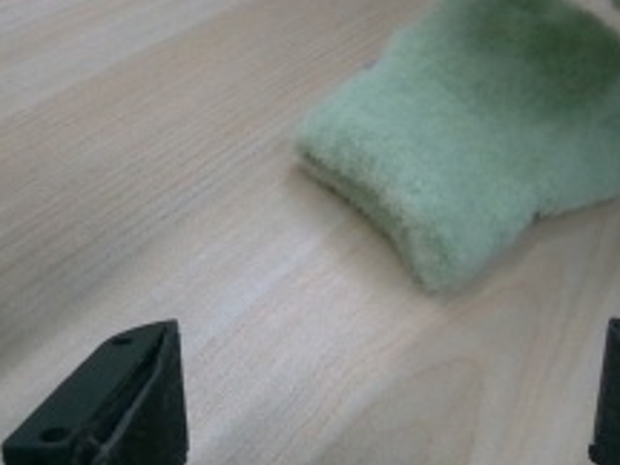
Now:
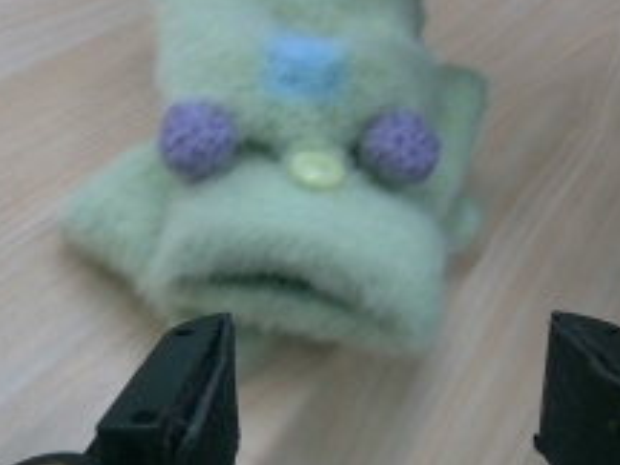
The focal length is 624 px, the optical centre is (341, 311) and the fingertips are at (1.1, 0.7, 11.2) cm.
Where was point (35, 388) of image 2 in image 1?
[280, 290]
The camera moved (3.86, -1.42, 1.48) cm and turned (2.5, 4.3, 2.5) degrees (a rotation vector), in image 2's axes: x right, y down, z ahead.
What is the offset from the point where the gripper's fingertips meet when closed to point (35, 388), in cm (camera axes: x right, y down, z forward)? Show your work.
Same point in image 1: (280, 290)
Lens distortion: small
Without the rotation = (280, 290) rotated by (-2.5, -4.3, -2.5) degrees = (232, 321)
Disparity in x = 232 - 35 = 197 px
Pixels from centre = 232 - 341 = -109 px
Depth = (focal length * move right - pixels from centre * move ahead) / disparity = (624 * 3.86 - (-109) * 1.48) / 197 = (2408.64 - (-161.32)) / 197 = 2569.96 / 197 = 13.0 cm
Right of the camera = (x - centre x) * depth / focal length = (35 - 341) * 13.0 / 624 = -6.4 cm
Down from the camera = (y - centre y) * depth / focal length = (388 - 311) * 13.0 / 624 = 1.6 cm
Offset = (right, down, depth) - fingertips = (-6.4, 1.6, 13.0) - (1.1, 0.7, 11.2) = (-7.5, 0.9, 1.8) cm
Between the fingers? no
